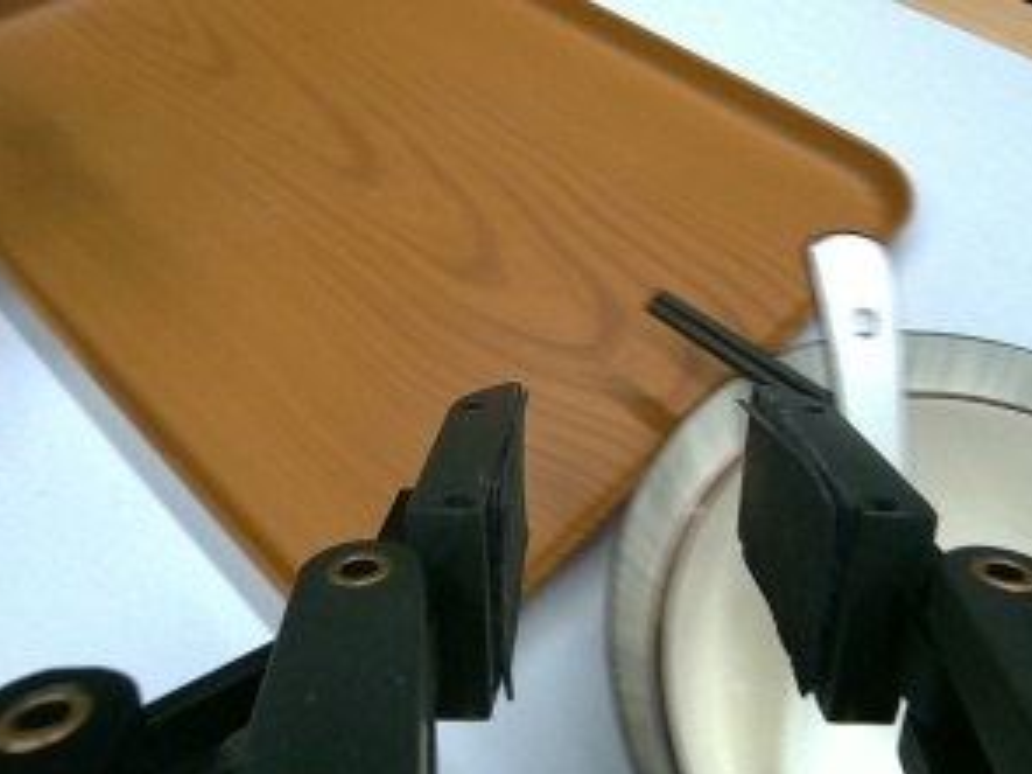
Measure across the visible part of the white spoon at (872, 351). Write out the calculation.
Physical size ≈ 1.4 cm
Opposite edges: (831, 360), (896, 346)
Size in the image = √((896 - 831)² + (360 - 346)²) = 66 px
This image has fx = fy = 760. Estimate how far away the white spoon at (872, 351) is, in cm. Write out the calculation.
Depth = focal length · physical size / size in the image = 760 · 1.4 / 66 = 16.1 cm
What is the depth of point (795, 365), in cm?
21.4
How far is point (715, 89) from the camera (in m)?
0.32
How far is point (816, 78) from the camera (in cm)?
33.8
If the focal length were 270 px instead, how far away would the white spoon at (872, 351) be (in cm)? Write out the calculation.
Depth = focal length · physical size / size in the image = 270 · 1.4 / 66 = 5.7 cm
